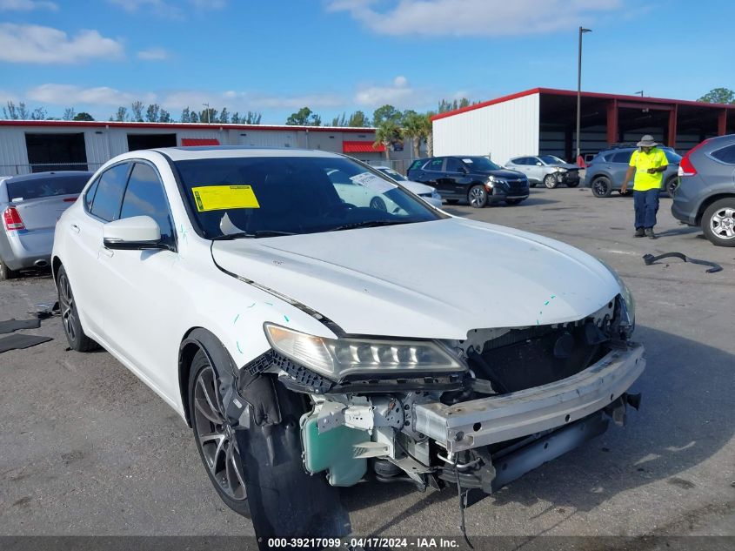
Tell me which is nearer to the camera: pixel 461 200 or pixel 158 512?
pixel 158 512

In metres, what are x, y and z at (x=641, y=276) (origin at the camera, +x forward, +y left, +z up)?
(7.41, -3.39, -0.01)

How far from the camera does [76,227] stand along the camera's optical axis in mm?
4617

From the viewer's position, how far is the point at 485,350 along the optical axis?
235cm

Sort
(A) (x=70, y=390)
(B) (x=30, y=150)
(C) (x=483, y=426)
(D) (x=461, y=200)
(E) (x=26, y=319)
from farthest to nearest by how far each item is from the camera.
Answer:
(B) (x=30, y=150)
(D) (x=461, y=200)
(E) (x=26, y=319)
(A) (x=70, y=390)
(C) (x=483, y=426)

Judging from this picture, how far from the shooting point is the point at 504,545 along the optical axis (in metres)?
2.45

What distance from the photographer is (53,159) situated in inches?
1689

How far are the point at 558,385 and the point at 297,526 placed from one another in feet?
3.75

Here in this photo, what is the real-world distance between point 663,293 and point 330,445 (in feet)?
17.9

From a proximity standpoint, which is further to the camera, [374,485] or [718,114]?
[718,114]

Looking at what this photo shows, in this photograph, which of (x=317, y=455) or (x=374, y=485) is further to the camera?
(x=374, y=485)

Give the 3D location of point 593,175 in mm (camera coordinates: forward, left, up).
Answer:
(19766, -7465, 3302)

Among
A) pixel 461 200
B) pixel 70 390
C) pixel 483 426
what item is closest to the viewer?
pixel 483 426

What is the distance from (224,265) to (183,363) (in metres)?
0.53

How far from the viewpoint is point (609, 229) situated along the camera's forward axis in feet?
39.1

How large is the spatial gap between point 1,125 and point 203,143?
36.1ft

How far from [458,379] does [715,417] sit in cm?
224

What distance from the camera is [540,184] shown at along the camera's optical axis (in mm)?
25781

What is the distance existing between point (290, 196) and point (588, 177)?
729 inches

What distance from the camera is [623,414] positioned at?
2.68 meters

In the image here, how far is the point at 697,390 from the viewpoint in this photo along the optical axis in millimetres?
3906

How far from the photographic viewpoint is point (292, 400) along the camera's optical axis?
7.49 feet

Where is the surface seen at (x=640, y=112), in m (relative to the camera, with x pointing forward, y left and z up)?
(40.06, -18.27, 10.88)
